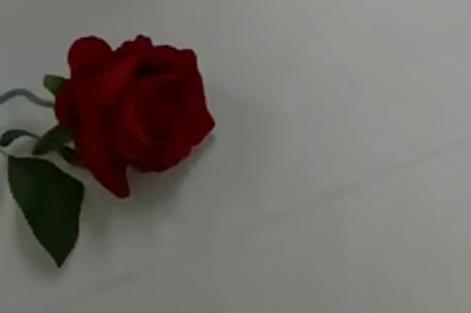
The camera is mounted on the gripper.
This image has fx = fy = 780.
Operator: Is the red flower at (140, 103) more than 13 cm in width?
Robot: no
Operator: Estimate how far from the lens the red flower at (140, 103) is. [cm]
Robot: 40 cm
